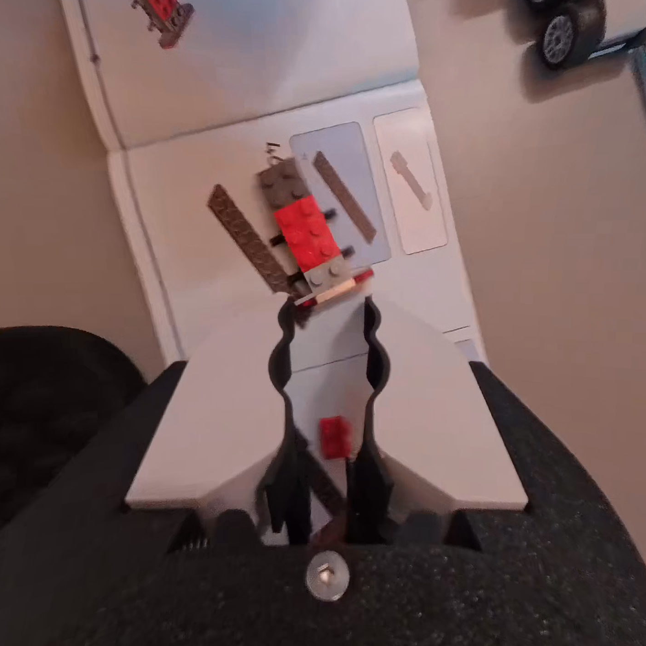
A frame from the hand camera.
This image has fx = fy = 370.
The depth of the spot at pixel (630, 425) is 153 mm.
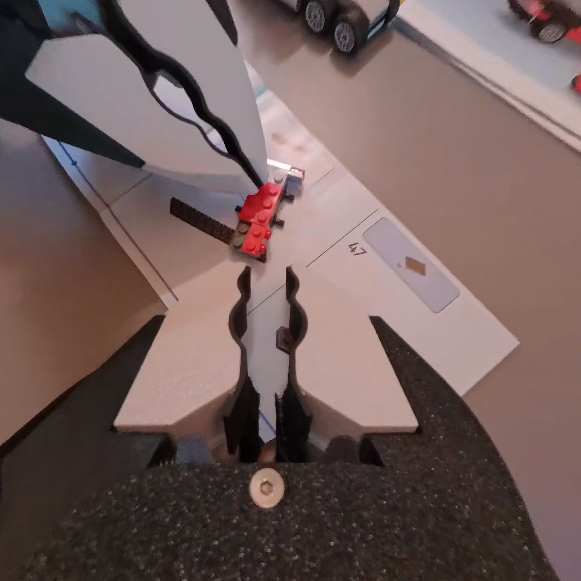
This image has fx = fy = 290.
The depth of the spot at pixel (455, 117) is 174 mm.
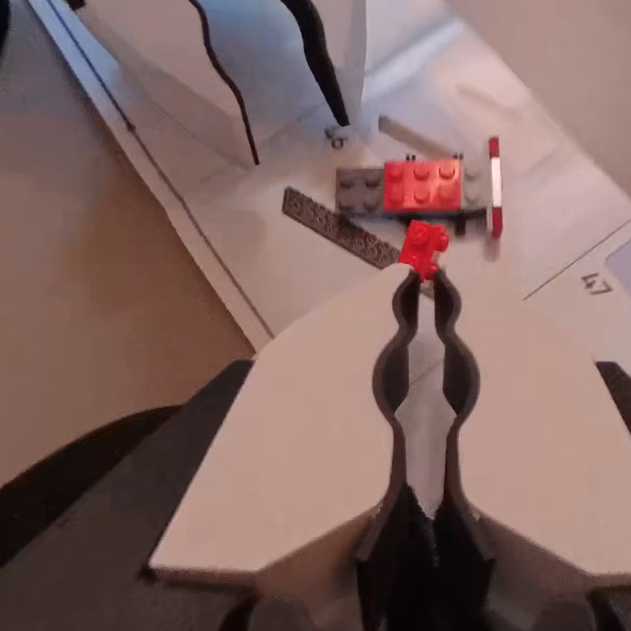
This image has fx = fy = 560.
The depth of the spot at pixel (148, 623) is 64 mm.
